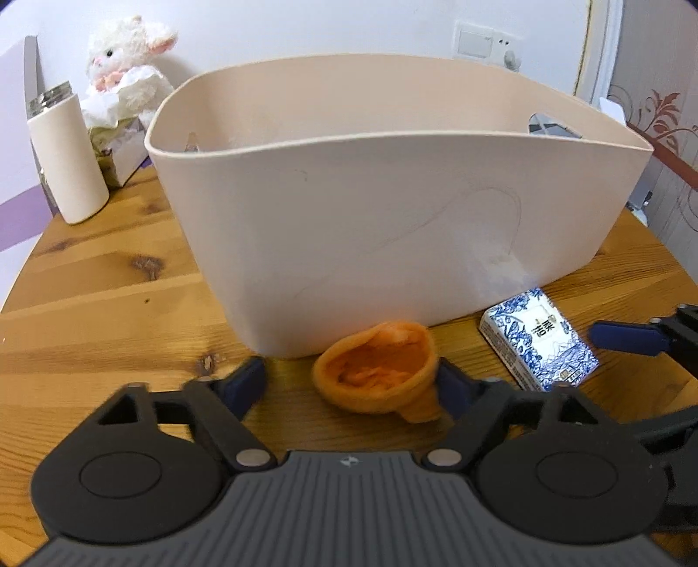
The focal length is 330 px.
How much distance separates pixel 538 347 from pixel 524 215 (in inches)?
2.87

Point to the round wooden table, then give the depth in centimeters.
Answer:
[109,279], 20.7 centimeters

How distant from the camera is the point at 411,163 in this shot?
85mm

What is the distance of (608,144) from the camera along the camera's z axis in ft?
0.33

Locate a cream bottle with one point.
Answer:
[67, 157]

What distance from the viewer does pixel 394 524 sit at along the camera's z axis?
0.04 meters

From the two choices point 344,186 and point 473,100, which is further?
point 473,100

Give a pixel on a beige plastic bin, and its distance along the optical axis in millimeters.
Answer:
[392,218], 100 millimeters

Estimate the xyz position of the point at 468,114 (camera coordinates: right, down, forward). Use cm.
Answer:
(12.2, -17.8, 28.8)

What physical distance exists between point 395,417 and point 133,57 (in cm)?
52.6

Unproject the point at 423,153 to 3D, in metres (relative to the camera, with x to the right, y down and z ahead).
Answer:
(0.020, -0.037, 0.084)

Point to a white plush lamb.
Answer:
(126,70)

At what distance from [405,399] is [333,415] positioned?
0.04m

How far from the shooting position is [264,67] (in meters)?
0.21

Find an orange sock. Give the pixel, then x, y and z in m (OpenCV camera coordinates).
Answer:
[377, 370], at (0.012, 0.038, 0.139)

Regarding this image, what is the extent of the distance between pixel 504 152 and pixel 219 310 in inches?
6.88

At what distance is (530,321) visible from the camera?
0.522 feet

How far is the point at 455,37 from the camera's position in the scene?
0.47m

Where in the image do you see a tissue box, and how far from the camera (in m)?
(122, 148), 0.300 m

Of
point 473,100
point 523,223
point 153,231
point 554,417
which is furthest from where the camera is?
point 473,100

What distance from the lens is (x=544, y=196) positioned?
0.11 meters

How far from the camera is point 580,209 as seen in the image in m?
0.13

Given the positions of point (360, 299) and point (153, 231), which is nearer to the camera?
point (360, 299)
